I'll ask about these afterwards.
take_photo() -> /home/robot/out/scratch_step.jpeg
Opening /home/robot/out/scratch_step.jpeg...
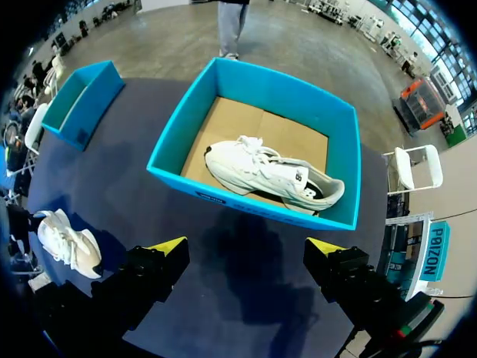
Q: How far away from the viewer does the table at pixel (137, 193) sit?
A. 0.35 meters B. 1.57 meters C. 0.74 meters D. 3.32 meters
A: A
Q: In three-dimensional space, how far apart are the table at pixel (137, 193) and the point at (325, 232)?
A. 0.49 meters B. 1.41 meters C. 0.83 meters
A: A
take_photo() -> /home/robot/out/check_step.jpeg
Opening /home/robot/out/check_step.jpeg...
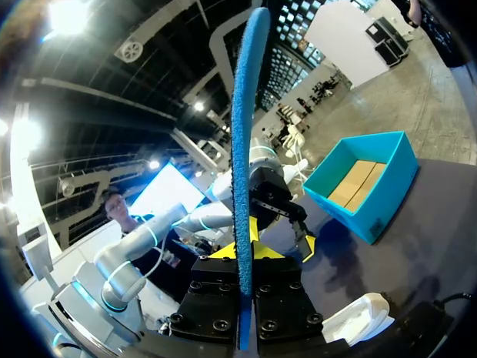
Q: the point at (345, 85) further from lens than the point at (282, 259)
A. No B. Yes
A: B
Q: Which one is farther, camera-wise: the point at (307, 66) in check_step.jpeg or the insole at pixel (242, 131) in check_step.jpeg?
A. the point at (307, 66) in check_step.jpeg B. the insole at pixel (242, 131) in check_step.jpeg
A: A
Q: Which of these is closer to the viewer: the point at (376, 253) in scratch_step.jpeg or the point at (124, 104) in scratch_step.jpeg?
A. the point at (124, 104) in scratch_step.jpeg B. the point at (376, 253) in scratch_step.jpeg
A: B
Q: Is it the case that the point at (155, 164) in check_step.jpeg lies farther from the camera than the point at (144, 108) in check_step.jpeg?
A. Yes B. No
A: A
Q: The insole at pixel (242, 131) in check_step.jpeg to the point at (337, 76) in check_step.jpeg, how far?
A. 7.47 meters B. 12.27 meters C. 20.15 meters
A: A
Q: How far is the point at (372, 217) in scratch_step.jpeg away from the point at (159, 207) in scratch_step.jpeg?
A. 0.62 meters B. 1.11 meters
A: A
